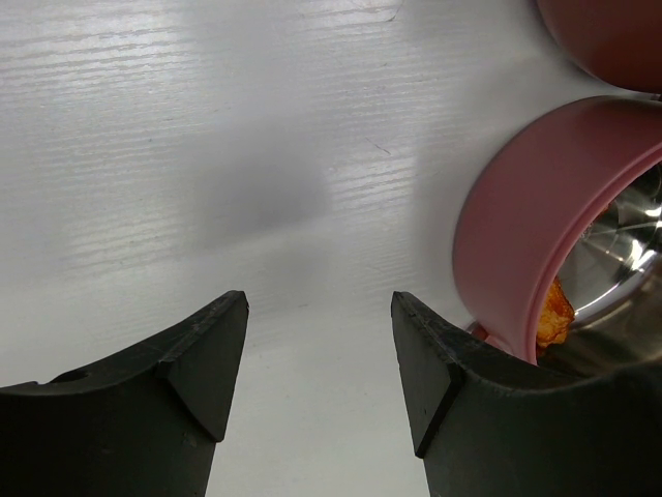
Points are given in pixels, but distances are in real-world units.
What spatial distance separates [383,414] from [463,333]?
18.4 centimetres

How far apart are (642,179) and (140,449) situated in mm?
252

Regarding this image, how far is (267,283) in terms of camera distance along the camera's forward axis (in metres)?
0.202

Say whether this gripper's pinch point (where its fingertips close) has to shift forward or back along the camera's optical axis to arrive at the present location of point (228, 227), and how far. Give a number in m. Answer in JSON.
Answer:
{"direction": "forward", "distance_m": 0.036}

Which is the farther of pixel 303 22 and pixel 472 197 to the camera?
pixel 472 197

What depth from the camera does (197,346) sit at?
0.096 m

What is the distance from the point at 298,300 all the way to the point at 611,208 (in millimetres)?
177

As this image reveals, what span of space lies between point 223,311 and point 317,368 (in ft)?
0.413

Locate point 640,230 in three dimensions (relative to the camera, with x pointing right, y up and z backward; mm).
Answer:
(173, 14, -226)

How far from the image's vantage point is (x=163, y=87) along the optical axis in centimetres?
15.5

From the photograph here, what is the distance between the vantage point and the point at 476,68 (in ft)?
0.584

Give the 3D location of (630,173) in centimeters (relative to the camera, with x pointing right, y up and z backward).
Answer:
(10.6, 2.9, -14.2)

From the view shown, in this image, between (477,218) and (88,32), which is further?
(477,218)

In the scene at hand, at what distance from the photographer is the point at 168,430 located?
0.080 meters

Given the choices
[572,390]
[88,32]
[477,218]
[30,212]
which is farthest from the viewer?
[477,218]

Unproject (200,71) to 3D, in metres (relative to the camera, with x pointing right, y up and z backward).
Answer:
(-0.052, 0.070, -0.155)

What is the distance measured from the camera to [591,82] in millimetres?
193

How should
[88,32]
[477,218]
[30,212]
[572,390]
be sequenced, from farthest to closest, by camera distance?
[477,218] → [30,212] → [88,32] → [572,390]

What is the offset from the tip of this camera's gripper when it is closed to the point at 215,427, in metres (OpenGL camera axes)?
(-0.027, -0.031, 0.039)

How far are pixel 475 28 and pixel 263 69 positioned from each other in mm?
92

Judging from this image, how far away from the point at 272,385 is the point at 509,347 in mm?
129

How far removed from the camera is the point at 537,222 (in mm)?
161

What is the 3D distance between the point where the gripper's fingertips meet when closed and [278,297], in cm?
6.2

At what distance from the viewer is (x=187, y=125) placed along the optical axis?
0.163 meters

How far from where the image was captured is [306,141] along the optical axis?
0.176m

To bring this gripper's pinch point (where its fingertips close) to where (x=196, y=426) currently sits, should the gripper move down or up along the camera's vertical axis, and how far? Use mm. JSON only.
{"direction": "down", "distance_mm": 24}

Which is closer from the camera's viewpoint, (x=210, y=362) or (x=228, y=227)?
(x=210, y=362)
